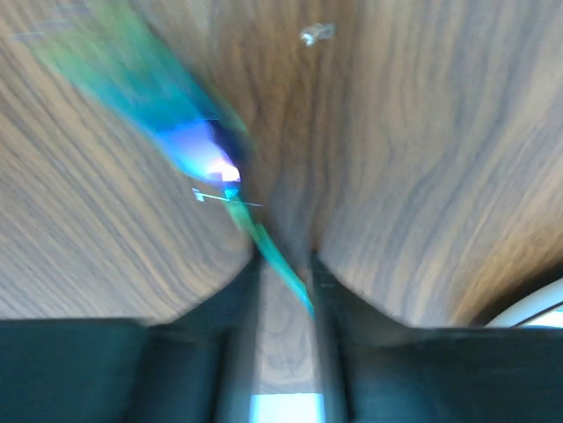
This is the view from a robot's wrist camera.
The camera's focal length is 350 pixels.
The point at 249,17 lies at roughly 3.2 in from the camera.
From the lens, the point at 155,31 is about 3.3 in away.
In camera coordinates, the point at 435,38 has a depth of 3.4 in.
The range from the camera to the point at 487,73 is 3.6 in.
From the viewpoint of this photo, the point at 3,133 is 4.1 in away.
The point at 405,157 and the point at 446,64 sit about 1.2 in from each other.
A string stretched from the point at 487,73 to the point at 435,38 would measure 0.8 in.
The distance separating the point at 155,31 and the point at 249,17 is roughly 0.9 in.
